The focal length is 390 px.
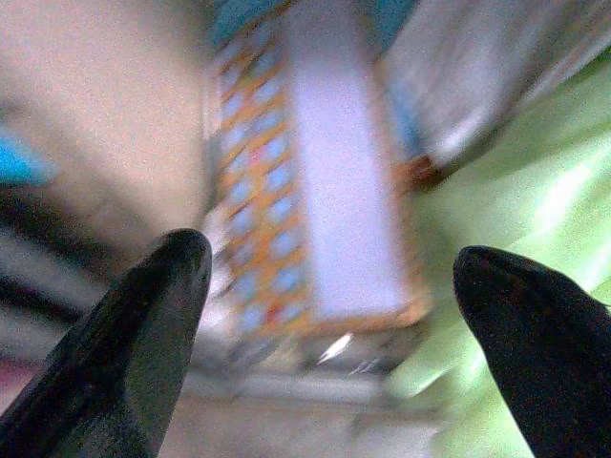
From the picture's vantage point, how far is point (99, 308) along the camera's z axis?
66 mm

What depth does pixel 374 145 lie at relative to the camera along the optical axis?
0.336 metres

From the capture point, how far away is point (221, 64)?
43.9cm

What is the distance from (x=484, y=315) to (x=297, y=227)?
0.289 meters

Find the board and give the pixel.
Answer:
(334, 211)

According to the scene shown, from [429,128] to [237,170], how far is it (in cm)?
21.0

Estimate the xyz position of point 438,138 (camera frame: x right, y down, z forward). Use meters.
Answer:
(0.108, -0.076, 0.320)

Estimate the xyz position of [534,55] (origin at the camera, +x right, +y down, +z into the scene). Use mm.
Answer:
(159, -123, 270)

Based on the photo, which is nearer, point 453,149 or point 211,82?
point 453,149

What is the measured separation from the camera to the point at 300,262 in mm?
364

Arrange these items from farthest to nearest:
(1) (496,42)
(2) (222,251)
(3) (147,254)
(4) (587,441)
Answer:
(2) (222,251) > (1) (496,42) > (3) (147,254) > (4) (587,441)

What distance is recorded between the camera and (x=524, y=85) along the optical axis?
0.912ft

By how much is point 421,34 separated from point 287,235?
21.5cm

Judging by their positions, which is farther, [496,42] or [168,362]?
[496,42]

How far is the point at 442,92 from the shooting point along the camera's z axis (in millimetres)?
326

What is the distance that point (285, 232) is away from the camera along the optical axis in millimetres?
380

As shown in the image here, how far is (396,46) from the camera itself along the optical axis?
33.9cm

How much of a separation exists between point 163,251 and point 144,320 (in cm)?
2.1
